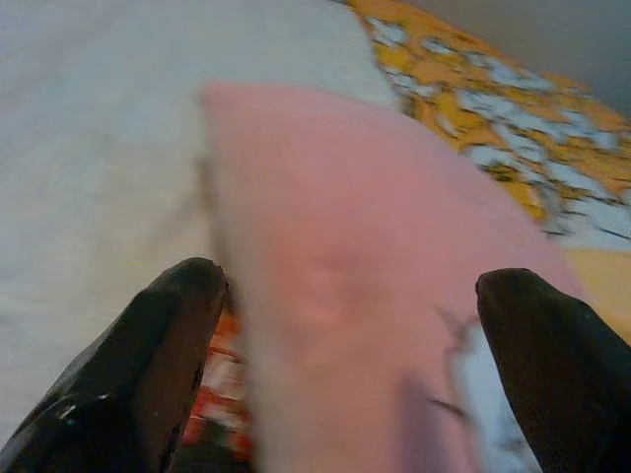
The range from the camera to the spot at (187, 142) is 389 mm.
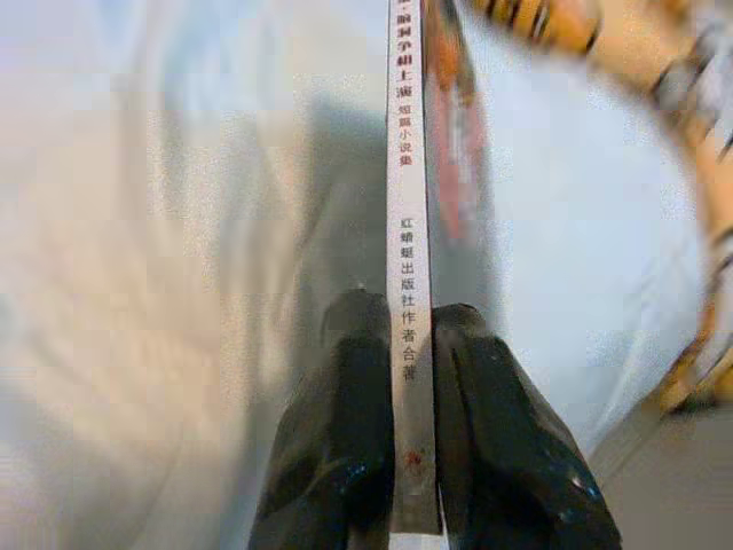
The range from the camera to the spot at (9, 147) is 151 mm.
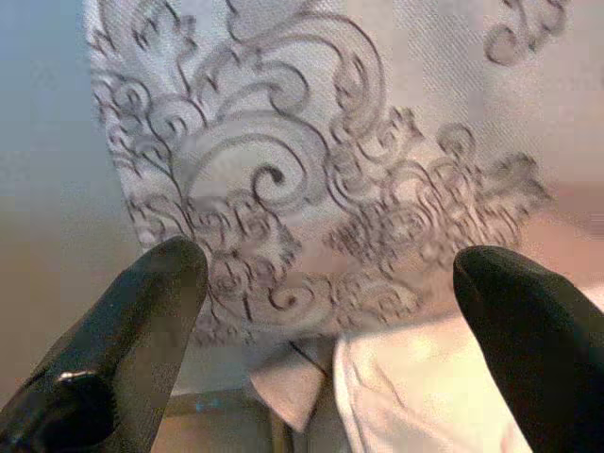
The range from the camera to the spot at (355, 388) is 258 mm.
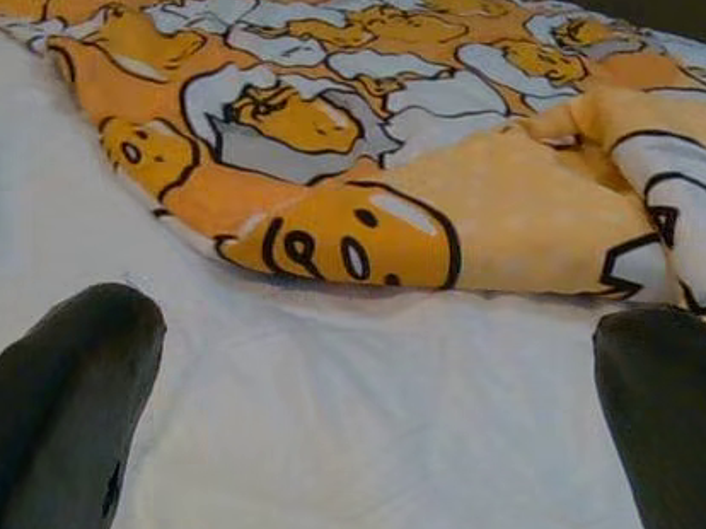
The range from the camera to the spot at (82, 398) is 72 mm.
